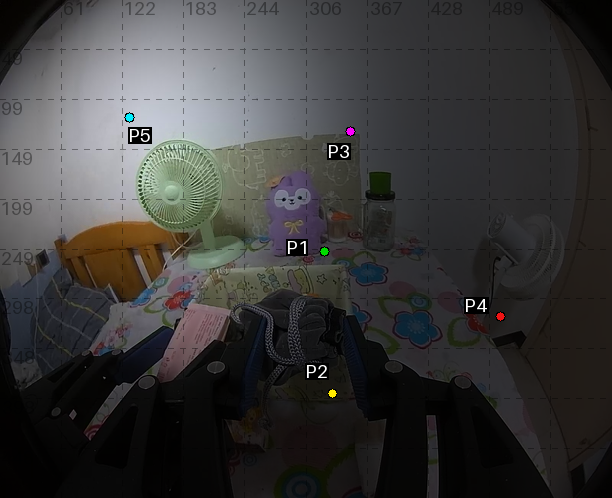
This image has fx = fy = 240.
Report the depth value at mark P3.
55.5 cm.

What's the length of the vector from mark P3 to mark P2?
60.0 cm.

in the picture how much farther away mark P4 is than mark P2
60.7 cm.

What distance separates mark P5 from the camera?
51.6 cm.

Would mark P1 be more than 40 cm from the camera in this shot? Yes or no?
Yes.

